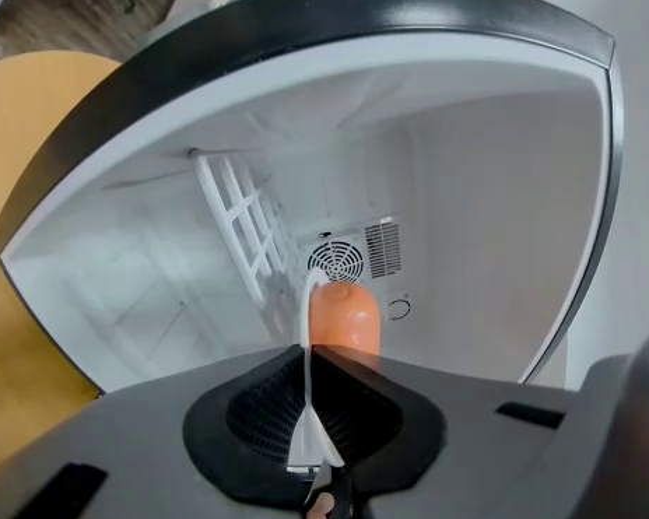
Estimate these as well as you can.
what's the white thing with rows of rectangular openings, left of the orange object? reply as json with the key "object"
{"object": "rack"}
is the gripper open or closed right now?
it looks closed on a thin white object.
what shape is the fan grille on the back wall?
round, like a circle
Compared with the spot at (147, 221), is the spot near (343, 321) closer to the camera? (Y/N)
Y
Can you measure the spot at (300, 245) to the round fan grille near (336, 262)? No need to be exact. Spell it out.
six centimetres
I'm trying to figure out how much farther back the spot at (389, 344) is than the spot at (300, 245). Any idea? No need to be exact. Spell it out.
seven centimetres
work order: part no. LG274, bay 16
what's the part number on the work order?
the part number is LG274.
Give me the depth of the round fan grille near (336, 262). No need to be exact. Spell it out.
thirty centimetres
